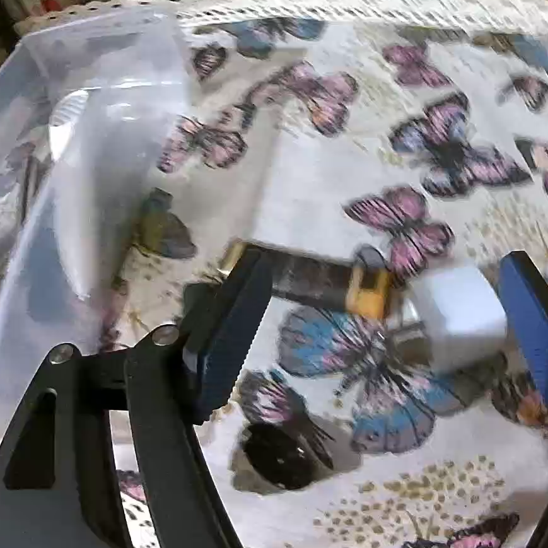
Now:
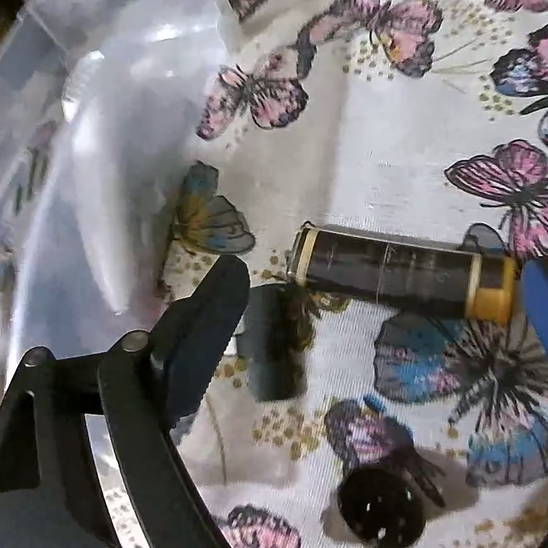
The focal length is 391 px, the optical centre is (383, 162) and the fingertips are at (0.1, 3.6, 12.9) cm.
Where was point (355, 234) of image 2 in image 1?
[272, 248]
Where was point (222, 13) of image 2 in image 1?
[186, 72]
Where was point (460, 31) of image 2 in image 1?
[371, 102]
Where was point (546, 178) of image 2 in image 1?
[423, 214]
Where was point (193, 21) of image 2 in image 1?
[161, 75]
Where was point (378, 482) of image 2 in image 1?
[278, 442]
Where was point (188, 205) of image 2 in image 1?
[145, 221]
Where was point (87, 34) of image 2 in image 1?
[70, 73]
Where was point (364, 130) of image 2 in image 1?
[286, 174]
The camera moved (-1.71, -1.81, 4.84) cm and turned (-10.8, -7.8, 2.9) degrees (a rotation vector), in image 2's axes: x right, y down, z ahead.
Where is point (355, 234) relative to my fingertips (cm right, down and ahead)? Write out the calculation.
Match in image 1: (272, 248)
Lens distortion: too large to triangulate
Estimated depth ≈ 14.7 cm
Right of the camera = (x - centre x) * depth / focal length = (355 - 383) * 14.7 / 391 = -1.1 cm
Down from the camera = (y - centre y) * depth / focal length = (234 - 162) * 14.7 / 391 = 2.7 cm
From the fingertips = (right, down, depth) - fingertips = (-1.1, 2.7, 14.7) - (0.1, 3.6, 12.9) = (-1.2, -0.9, 1.8) cm
Would the fingertips close on that exact spot? no
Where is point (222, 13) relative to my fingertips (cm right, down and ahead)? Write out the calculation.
Match in image 1: (186, 72)
Lens distortion: too large to triangulate
Estimated depth ≈ 19.4 cm
Right of the camera ≈ -9.0 cm
Down from the camera ≈ -8.3 cm
From the fingertips = (right, down, depth) - fingertips = (-9.0, -8.3, 19.4) - (0.1, 3.6, 12.9) = (-9.1, -11.9, 6.5) cm
Would the fingertips close on that exact spot? no
